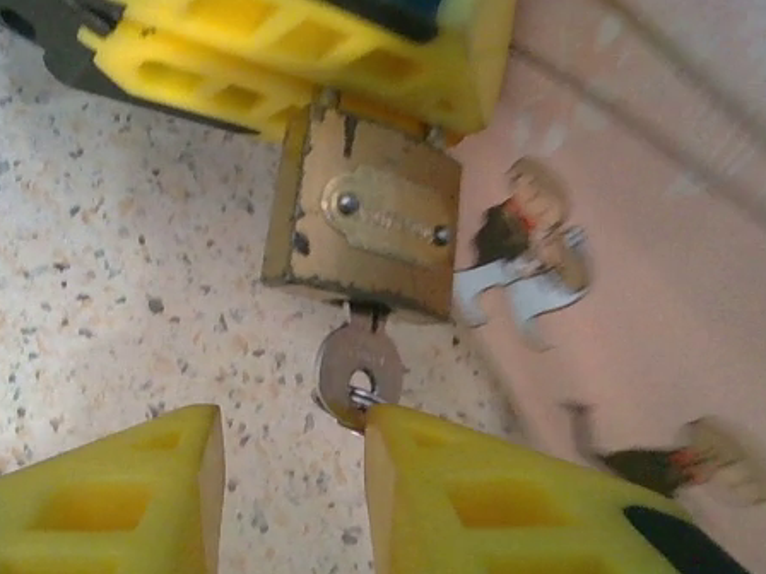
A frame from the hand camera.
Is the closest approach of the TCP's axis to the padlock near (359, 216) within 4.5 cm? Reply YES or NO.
YES

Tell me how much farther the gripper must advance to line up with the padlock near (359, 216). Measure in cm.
1.4 cm more.

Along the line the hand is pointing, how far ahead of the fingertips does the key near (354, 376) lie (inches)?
Roughly 0.2 in ahead of the tips.

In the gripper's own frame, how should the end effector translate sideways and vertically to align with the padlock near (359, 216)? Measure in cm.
Shift 0.9 cm right and 2.8 cm up.

